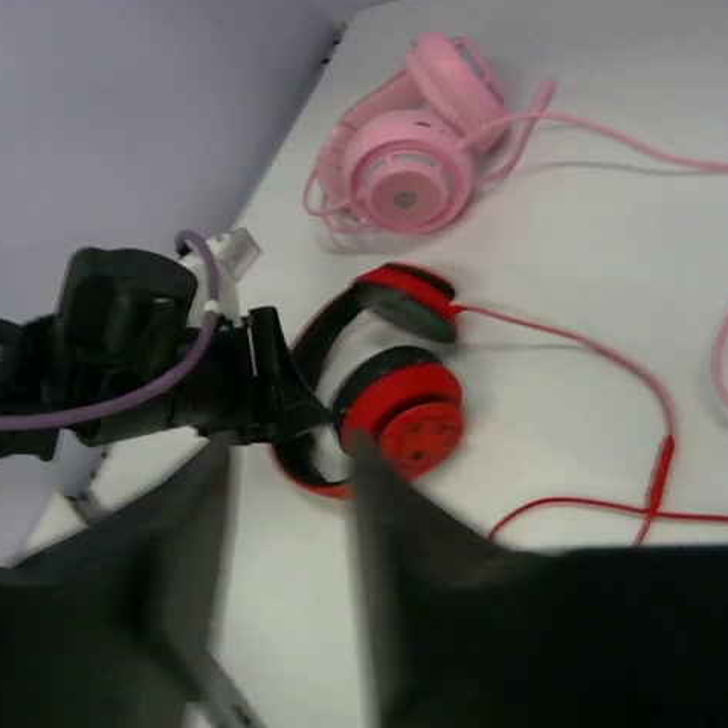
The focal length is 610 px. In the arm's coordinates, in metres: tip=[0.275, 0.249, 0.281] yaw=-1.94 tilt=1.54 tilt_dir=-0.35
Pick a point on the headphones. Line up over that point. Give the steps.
Headphones: pixel (402, 396)
Going straight down, the gripper lands at: (635, 637)
Gap right in the picture ≈ -0.072 m
Gap up in the picture ≈ 0.141 m
Picture right, in the arm's axes = (cos(yaw), sin(yaw)) = (cos(-1.94), sin(-1.94)) = (-0.361, -0.933)
Picture up, in the arm's axes = (-sin(yaw), cos(yaw)) = (0.933, -0.361)
Move = gap right × picture right + gap up × picture up = -0.072 × (-0.361, -0.933) + 0.141 × (0.933, -0.361) = (0.158, 0.016) m
New position = tip + move = (0.275, 0.249) + (0.158, 0.016) = (0.433, 0.265) m
Length of the move = √(0.158² + 0.016²) = 0.159 m
Lined up before moving (within 0.02 m)? 0.159 ≥ 0.02, so no
